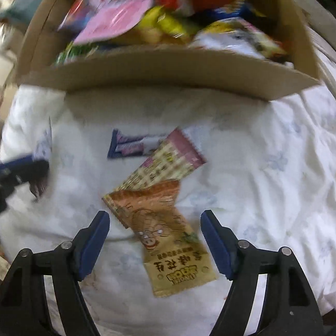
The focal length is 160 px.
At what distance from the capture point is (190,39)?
0.101 meters

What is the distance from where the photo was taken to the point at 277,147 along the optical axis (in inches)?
5.22

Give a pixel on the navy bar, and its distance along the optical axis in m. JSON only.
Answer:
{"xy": [130, 146], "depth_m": 0.147}

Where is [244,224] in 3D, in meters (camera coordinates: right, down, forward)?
(0.068, 0.049, 0.123)

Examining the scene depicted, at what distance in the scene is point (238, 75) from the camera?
96mm

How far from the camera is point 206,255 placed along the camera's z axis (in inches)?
4.69

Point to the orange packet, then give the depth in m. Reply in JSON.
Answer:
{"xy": [161, 233], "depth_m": 0.120}

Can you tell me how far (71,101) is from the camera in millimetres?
172

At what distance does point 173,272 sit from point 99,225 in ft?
0.259

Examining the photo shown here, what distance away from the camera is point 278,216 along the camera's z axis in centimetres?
11.7

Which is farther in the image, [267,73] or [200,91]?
[200,91]

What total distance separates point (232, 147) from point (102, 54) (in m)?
0.130

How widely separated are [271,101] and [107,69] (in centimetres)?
17.1

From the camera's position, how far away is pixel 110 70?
10.6 cm

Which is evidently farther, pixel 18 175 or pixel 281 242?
pixel 281 242

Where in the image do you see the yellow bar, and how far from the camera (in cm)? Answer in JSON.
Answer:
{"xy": [161, 165], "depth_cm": 12.8}

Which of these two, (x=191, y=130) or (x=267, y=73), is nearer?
(x=267, y=73)

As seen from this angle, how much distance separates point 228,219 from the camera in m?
0.127

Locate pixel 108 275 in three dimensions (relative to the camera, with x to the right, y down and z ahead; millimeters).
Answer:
(-59, 111, 128)

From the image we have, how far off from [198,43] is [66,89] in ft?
0.532
